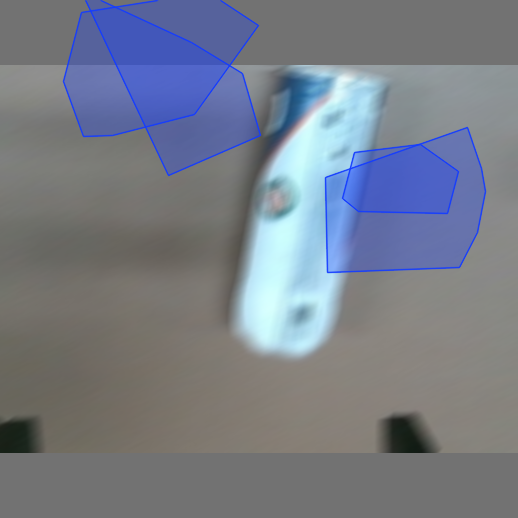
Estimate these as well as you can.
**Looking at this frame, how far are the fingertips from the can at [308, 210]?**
about 26.1 cm

